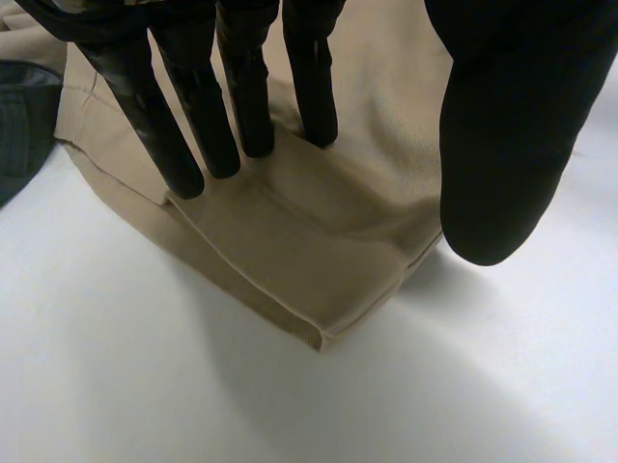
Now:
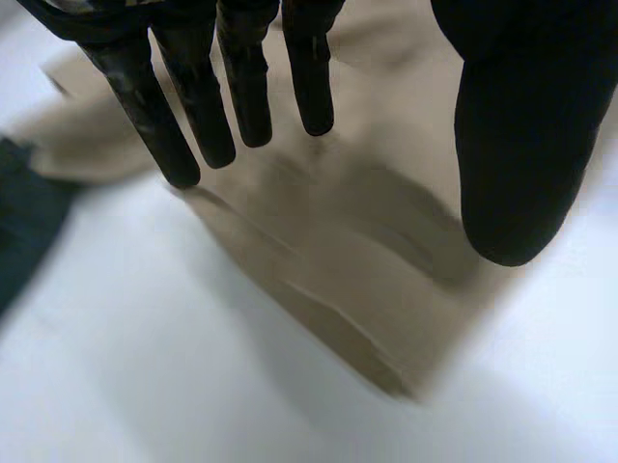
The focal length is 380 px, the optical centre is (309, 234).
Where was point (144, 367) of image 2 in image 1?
[64, 343]
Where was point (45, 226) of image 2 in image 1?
[6, 169]
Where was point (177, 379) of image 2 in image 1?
[96, 363]
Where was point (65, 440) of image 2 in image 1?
out of view
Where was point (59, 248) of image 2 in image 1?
[15, 195]
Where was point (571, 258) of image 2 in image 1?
[595, 304]
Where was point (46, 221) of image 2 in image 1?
[8, 164]
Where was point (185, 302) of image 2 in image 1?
[130, 276]
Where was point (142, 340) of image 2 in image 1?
[71, 310]
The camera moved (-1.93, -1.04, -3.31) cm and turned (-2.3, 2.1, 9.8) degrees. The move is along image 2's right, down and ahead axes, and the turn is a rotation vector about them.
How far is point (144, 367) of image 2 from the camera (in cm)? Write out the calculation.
Match in image 1: (64, 343)
Lens distortion: small
Corrected for the turn = (64, 343) rotated by (2.3, -2.1, -9.8) degrees = (69, 371)
Shift in x = 69 - 144 = -75 px
Pixels from centre = 69 - 309 = -240 px
Depth = (focal length * move right - pixels from centre * move ahead) / shift = (380 * (-1.93) - (-240) * (-3.31)) / (-75) = (-733.4 - 794.4) / (-75) = -1527.8 / (-75) = 20.4 cm
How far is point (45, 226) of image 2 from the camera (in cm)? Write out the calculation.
Match in image 1: (6, 169)
Lens distortion: small
Corrected for the turn = (6, 169) rotated by (2.3, -2.1, -9.8) degrees = (-27, 207)
Shift in x = -27 - 45 = -72 px
Pixels from centre = -27 - 309 = -336 px
Depth = (focal length * move right - pixels from centre * move ahead) / shift = (380 * (-1.93) - (-336) * (-3.31)) / (-72) = (-733.4 - 1112.16) / (-72) = -1845.56 / (-72) = 25.6 cm
